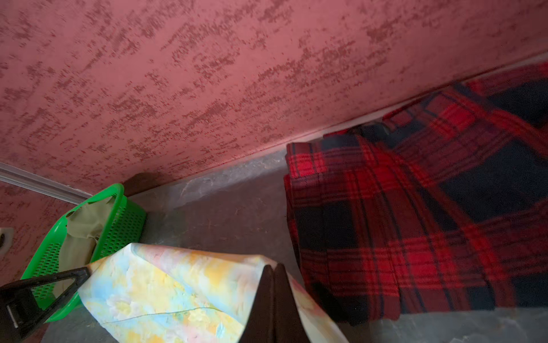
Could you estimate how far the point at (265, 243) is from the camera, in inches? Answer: 12.3 inches
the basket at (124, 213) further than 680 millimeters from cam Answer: No
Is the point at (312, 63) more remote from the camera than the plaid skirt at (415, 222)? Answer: Yes
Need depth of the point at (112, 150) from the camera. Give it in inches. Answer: 18.4 inches
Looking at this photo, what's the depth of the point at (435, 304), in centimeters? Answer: 15.4 centimeters
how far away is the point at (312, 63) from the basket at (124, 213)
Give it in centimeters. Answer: 51.6 centimeters
